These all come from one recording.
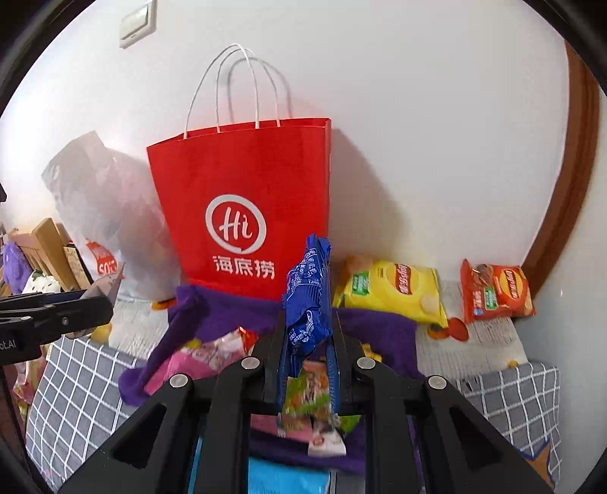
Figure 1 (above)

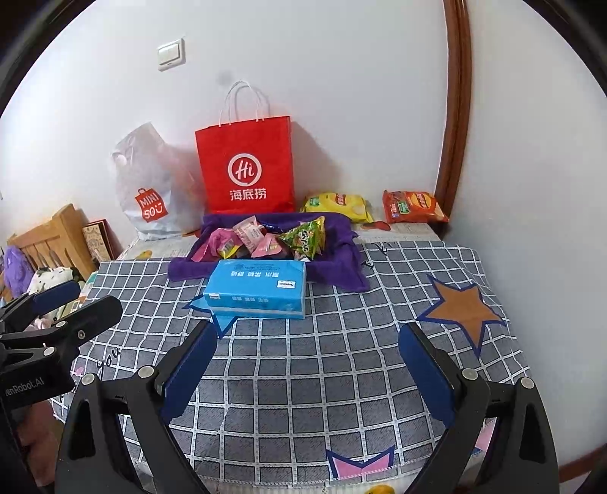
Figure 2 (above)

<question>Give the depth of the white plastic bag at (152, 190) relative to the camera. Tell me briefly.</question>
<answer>48.1 centimetres or so.</answer>
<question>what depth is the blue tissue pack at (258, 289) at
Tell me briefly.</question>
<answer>Depth: 33.9 centimetres.</answer>
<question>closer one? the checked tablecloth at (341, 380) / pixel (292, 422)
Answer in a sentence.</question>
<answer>The nearer one is pixel (292, 422).</answer>
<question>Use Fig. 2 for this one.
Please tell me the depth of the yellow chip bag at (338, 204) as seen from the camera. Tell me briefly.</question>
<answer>Depth: 61.2 centimetres.</answer>
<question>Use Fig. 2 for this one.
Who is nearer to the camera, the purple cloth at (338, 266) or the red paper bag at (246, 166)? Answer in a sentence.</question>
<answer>That would be the purple cloth.</answer>
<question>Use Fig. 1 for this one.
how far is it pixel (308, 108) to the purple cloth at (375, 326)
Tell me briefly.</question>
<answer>Best guess: 31.5 centimetres.</answer>
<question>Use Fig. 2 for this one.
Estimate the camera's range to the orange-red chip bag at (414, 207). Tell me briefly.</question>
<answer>61.1 centimetres or so.</answer>
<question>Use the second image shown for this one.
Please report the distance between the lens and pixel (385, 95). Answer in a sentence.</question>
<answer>It's roughly 49.3 centimetres from the lens.</answer>
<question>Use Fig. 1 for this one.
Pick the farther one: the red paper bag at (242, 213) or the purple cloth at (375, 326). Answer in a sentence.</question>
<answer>It would be the purple cloth.</answer>
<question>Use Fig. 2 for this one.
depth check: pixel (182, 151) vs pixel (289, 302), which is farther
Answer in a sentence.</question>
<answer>Pixel (182, 151) is deeper.</answer>
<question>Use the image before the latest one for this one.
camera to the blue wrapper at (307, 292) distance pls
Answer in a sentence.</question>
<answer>The blue wrapper at (307, 292) sits about 10.0 centimetres away.</answer>
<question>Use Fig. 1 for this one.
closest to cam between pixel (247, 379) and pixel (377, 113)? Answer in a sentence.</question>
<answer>Pixel (247, 379) is nearer the lens.</answer>
